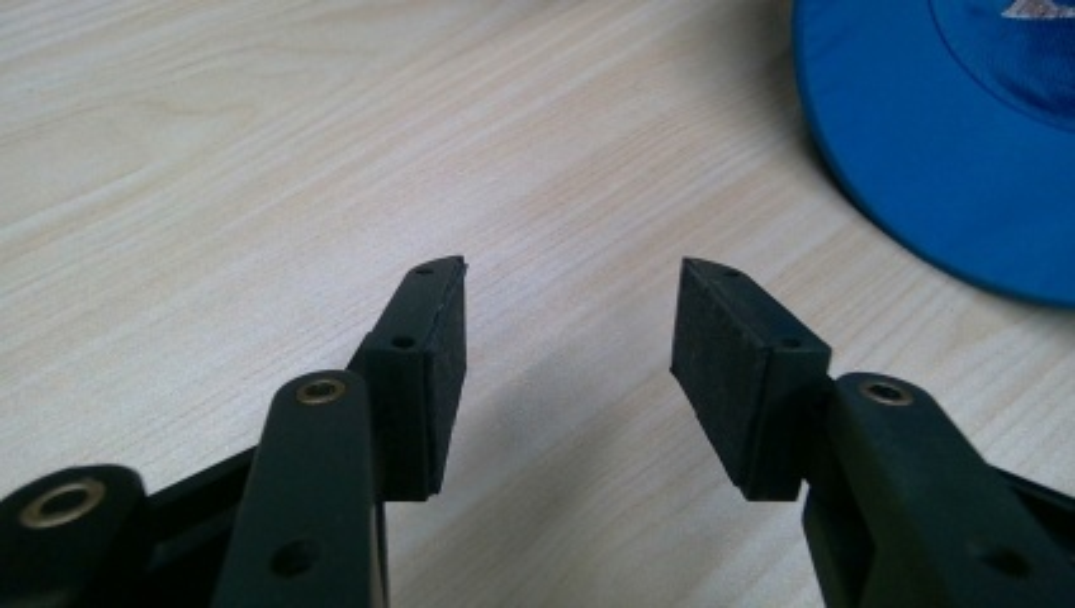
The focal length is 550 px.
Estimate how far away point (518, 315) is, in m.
0.136
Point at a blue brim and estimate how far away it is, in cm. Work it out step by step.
Position in the image: (954, 168)
Endpoints: (875, 219), (989, 93)
Size in pixels = √((989 − 875)² + (219 − 93)²) = 170 px
Real size ≈ 4.7 cm
Distance = focal length × real size / size in pixels = 550 × 4.7 / 170 = 15.2 cm
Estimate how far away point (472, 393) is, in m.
0.127
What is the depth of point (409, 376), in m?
0.075
